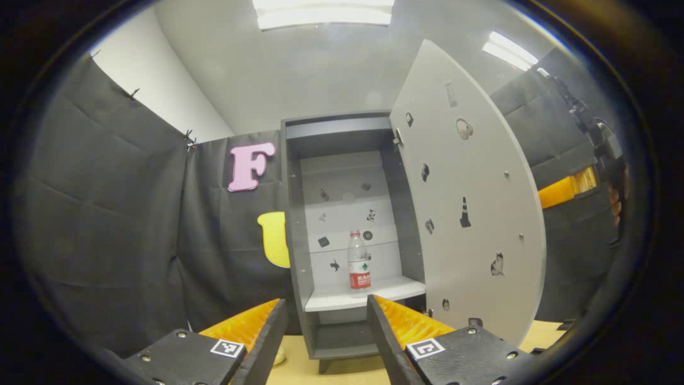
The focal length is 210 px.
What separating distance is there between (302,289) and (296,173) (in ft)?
1.505

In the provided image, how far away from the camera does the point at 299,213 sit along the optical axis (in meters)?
0.697

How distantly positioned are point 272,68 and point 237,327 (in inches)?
96.80

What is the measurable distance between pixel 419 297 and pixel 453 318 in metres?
0.254

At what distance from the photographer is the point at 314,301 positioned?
1.738ft

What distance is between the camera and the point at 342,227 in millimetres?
834

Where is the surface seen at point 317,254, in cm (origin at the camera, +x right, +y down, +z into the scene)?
(-9.8, 28.9, 79.8)

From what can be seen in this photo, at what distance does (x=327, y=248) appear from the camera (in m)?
0.805

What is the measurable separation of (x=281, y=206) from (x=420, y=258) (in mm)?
730

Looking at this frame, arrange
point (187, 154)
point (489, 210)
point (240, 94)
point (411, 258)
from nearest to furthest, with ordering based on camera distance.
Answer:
1. point (489, 210)
2. point (411, 258)
3. point (187, 154)
4. point (240, 94)

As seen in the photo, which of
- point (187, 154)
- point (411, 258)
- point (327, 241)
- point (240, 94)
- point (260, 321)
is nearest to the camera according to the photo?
point (260, 321)

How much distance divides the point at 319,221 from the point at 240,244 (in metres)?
0.454

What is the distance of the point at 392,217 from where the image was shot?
0.845 metres

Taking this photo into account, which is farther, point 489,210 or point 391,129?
point 391,129

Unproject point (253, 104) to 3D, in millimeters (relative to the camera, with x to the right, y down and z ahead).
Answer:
(-1163, -1364, 2304)

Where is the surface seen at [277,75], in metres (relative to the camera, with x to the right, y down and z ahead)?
(-0.716, -1.542, 1.891)

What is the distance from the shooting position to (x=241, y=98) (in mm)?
2144

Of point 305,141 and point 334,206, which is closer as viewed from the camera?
point 305,141

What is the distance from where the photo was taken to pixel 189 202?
3.128 ft

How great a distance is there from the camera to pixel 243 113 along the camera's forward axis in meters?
2.464

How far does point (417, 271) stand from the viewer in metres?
0.599

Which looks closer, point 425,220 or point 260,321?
point 260,321

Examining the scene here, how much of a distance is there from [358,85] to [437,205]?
91.95 inches
